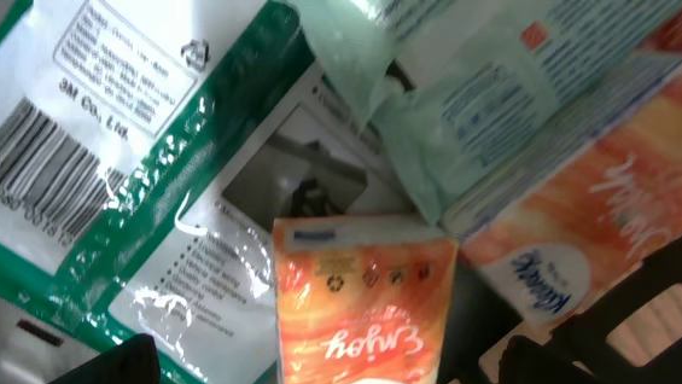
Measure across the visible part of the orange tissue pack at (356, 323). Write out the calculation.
Real size ≈ 5.0 cm
Endpoints: (279, 327), (446, 320)
Size in the image = √((446 − 279)² + (327 − 320)²) = 167 px
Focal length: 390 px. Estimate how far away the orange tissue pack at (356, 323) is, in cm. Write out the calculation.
Distance from the camera = focal length × real size / size in the image = 390 × 5.0 / 167 = 11.7 cm
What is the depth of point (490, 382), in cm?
13.7
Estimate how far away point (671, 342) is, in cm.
10.6
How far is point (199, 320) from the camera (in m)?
0.14
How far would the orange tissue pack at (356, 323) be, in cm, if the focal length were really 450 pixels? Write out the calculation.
Distance from the camera = focal length × real size / size in the image = 450 × 5.0 / 167 = 13.5 cm
